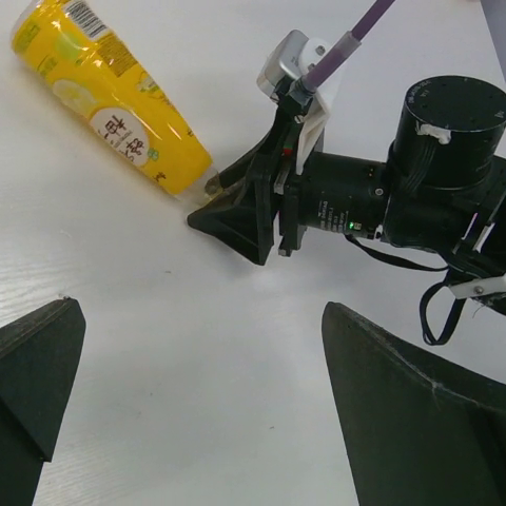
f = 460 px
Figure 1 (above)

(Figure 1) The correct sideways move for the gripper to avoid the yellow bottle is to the right.
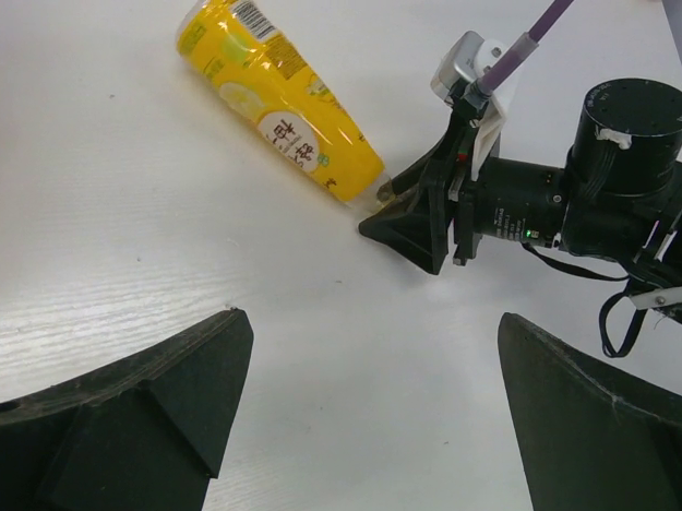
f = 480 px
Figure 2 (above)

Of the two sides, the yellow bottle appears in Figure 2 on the left.
